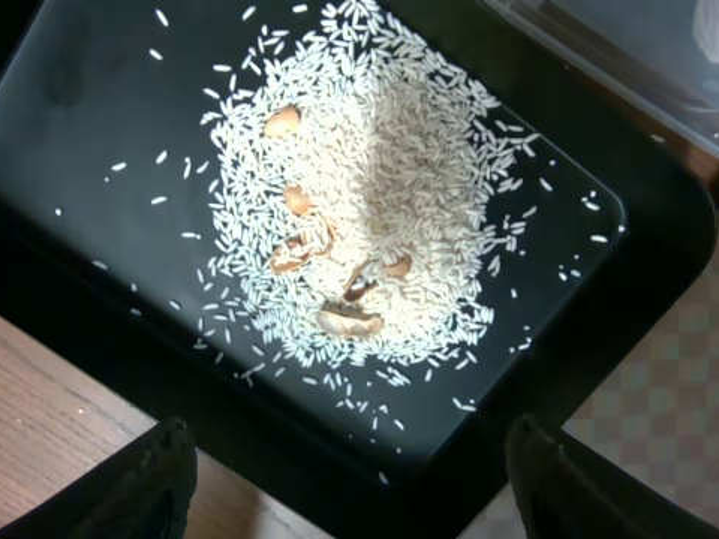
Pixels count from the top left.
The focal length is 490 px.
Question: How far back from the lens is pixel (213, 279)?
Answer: 0.211 meters

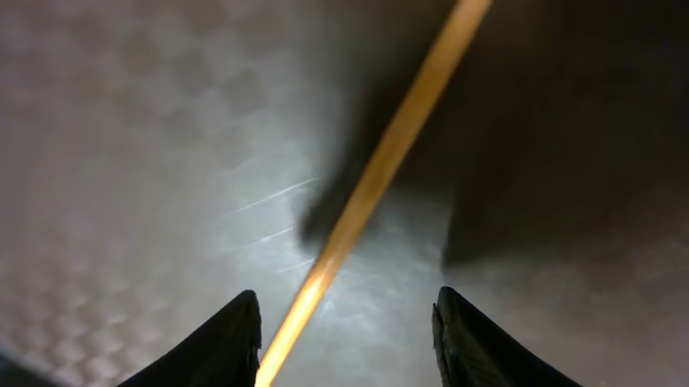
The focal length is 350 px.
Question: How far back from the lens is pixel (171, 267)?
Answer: 0.131 meters

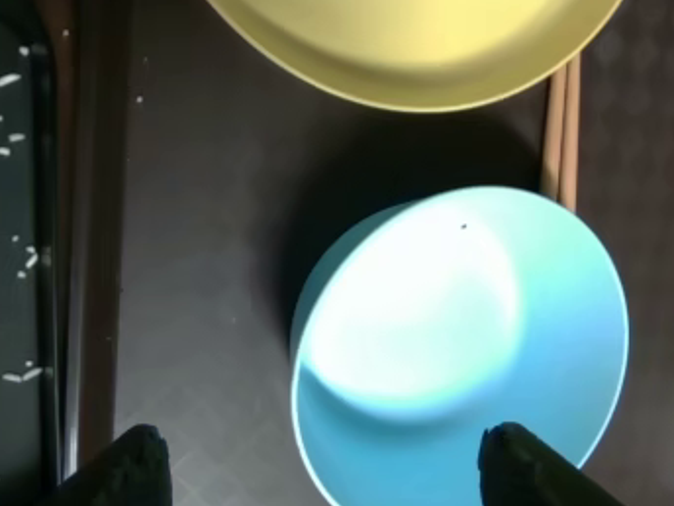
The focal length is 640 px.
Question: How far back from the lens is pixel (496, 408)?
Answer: 0.254 meters

